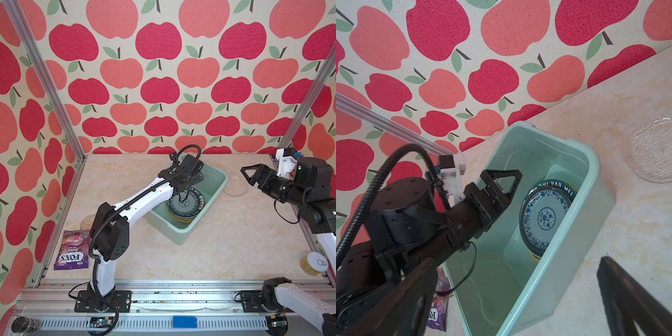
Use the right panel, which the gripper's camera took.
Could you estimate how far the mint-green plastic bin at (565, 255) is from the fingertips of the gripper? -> 26.6 cm
